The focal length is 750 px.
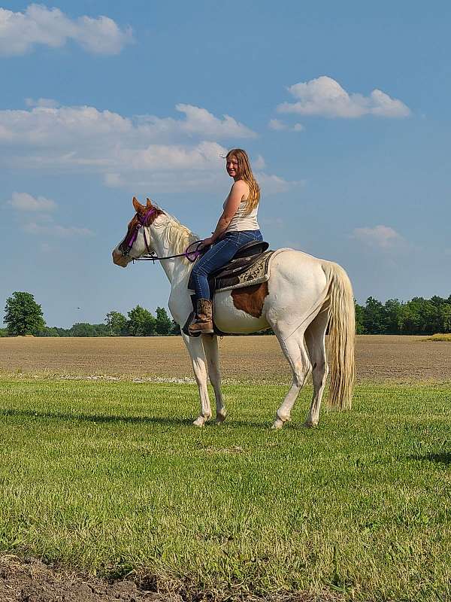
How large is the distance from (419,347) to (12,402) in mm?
54707

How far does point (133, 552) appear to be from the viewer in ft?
14.4

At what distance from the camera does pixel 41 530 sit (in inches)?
192

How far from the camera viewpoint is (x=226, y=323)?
32.7ft

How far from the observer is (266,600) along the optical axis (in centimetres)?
380

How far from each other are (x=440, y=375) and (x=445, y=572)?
25.6 metres

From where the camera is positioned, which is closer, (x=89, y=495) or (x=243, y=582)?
(x=243, y=582)

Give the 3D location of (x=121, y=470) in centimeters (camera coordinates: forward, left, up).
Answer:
(676, 93, -152)

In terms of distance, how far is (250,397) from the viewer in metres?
15.4

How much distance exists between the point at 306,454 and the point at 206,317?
285 centimetres

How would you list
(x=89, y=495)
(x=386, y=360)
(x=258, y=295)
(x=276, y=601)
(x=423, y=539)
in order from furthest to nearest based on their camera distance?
(x=386, y=360)
(x=258, y=295)
(x=89, y=495)
(x=423, y=539)
(x=276, y=601)

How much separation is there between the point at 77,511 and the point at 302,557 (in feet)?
5.91

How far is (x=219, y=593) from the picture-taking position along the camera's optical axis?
3.89m

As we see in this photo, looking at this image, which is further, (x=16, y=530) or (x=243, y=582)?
(x=16, y=530)

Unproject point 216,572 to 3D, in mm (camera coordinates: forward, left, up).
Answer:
(4105, 47, -1476)

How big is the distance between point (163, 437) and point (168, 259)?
3.02 meters

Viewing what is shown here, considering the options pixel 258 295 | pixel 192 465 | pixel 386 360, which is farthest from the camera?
pixel 386 360

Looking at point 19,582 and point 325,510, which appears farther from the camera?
point 325,510

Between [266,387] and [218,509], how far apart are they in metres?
14.7

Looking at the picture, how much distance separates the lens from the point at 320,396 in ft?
32.9

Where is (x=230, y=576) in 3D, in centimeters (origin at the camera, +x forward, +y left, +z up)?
(405, -3, -148)

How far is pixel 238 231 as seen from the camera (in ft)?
32.3

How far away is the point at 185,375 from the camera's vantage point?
27375mm
